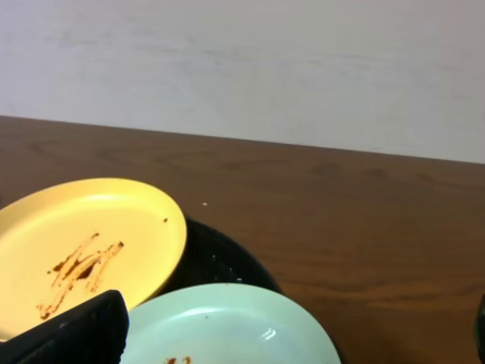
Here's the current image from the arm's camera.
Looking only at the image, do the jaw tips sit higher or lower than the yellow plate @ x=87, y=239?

In the image, the jaw tips appear lower than the yellow plate @ x=87, y=239.

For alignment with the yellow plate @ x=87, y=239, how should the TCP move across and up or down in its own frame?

Move the gripper 19.9 cm to the left and 10.5 cm down.

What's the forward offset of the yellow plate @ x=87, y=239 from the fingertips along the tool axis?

Close to 21.2 cm.

